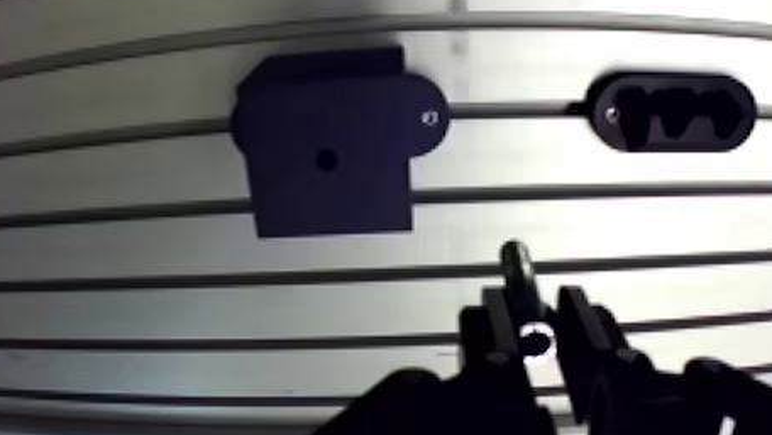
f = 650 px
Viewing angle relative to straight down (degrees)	25
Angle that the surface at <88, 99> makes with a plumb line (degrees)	90
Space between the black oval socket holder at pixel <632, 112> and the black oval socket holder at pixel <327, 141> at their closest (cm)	7
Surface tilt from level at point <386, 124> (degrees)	2
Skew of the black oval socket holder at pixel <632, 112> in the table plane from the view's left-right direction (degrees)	5
